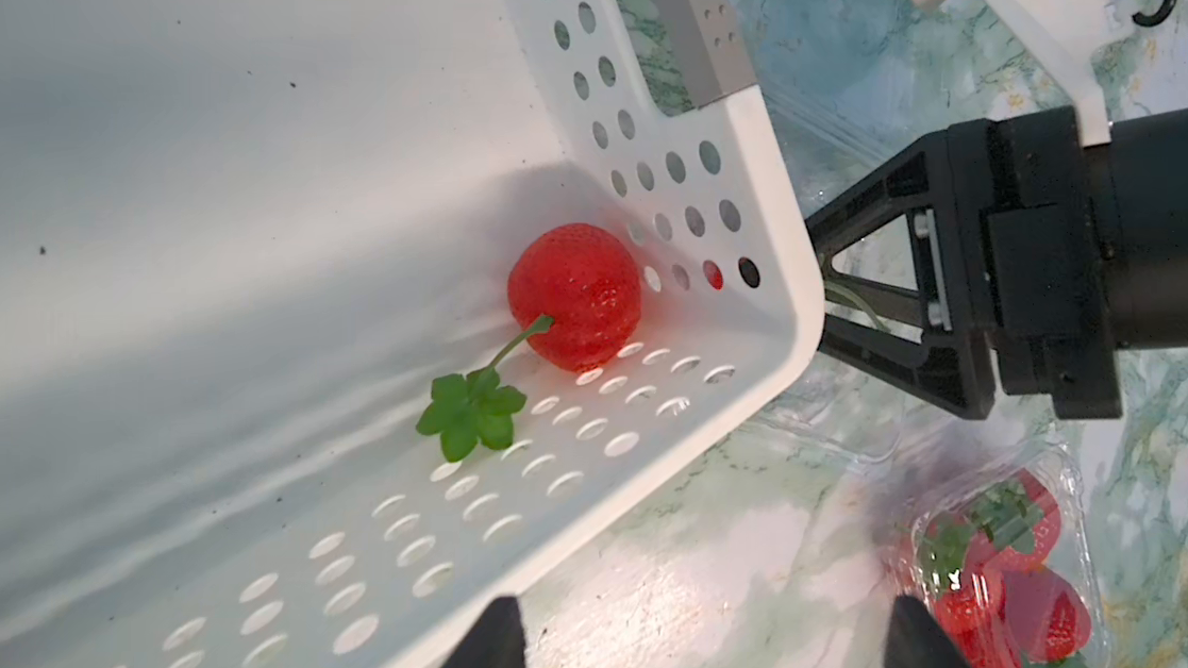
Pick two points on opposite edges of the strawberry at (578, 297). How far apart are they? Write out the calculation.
True size ≈ 3.9 cm
Endpoints: (528, 247), (624, 343)
Size in pixels = √((624 - 528)² + (343 - 247)²) = 136 px
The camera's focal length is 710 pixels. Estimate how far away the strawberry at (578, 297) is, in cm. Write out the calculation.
Depth = focal length × true size / size in pixels = 710 × 3.9 / 136 = 20.4 cm
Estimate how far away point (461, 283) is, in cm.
21.3
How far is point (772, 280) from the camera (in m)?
0.184
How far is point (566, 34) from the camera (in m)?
0.212
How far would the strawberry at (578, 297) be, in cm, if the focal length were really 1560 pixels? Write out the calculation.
Depth = focal length × true size / size in pixels = 1560 × 3.9 / 136 = 44.7 cm
